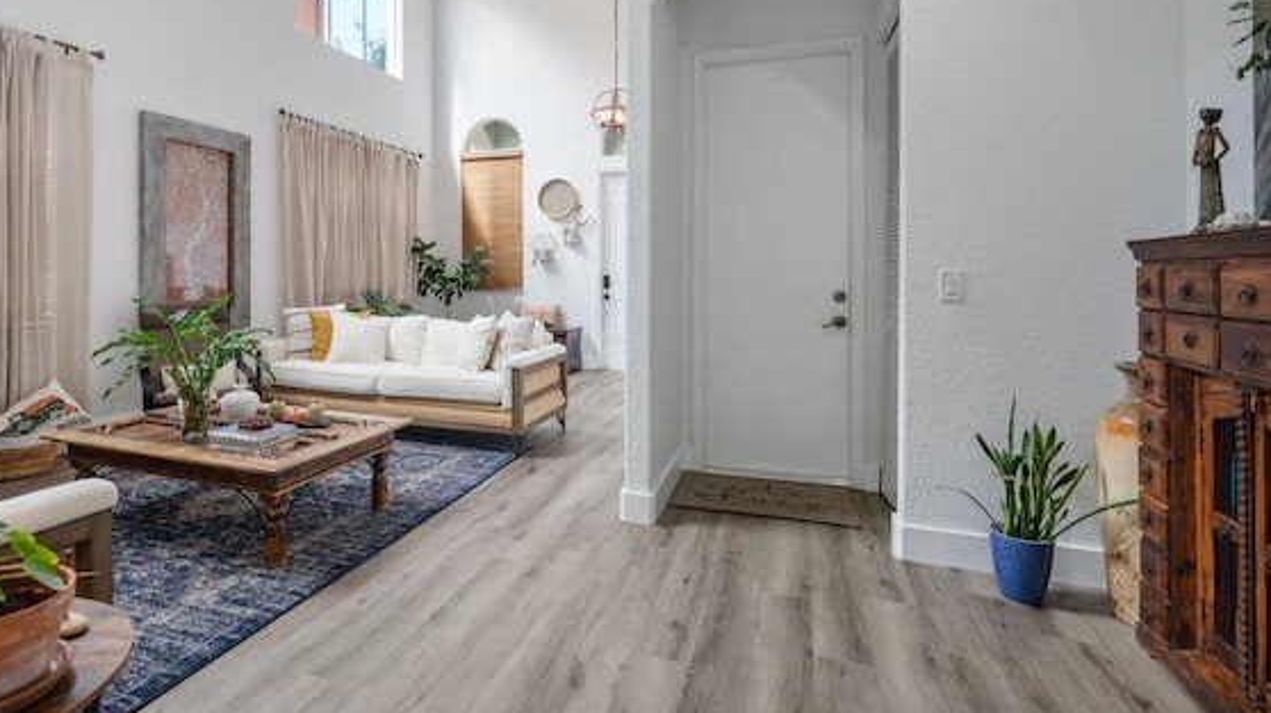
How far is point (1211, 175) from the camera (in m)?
1.917
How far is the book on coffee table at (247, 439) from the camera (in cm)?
292.1
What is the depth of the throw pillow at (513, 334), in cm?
471.9
